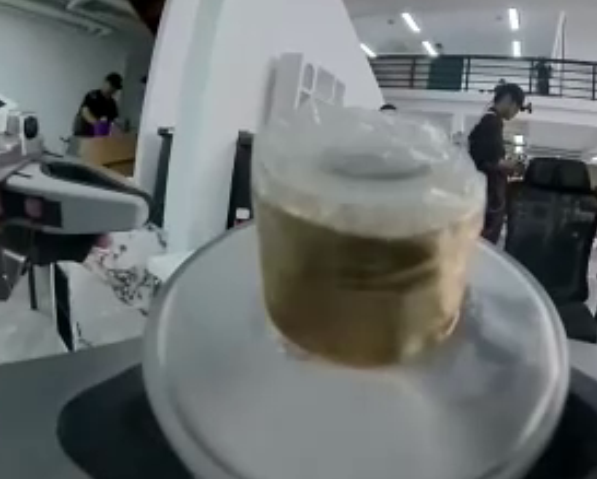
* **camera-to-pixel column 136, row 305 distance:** 5.6 ft
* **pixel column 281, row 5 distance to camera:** 8.7 ft
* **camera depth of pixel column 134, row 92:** 14.0 ft
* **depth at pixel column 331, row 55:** 11.4 ft
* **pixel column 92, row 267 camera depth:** 4.8 ft
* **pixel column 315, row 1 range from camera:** 9.9 ft
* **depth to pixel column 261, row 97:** 9.5 ft
